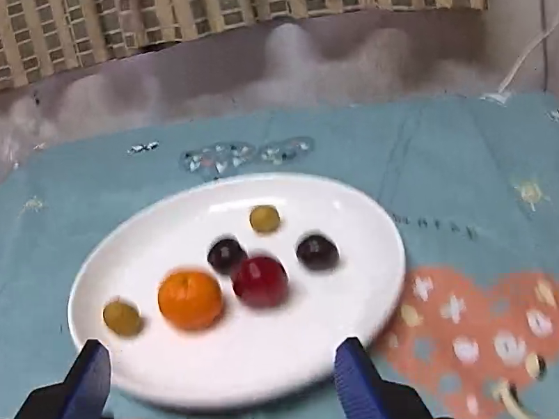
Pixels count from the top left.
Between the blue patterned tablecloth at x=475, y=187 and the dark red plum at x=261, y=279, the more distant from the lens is the blue patterned tablecloth.
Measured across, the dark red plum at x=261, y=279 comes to 1.5 inches.
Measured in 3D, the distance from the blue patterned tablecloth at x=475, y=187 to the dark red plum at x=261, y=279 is 9.2 inches.
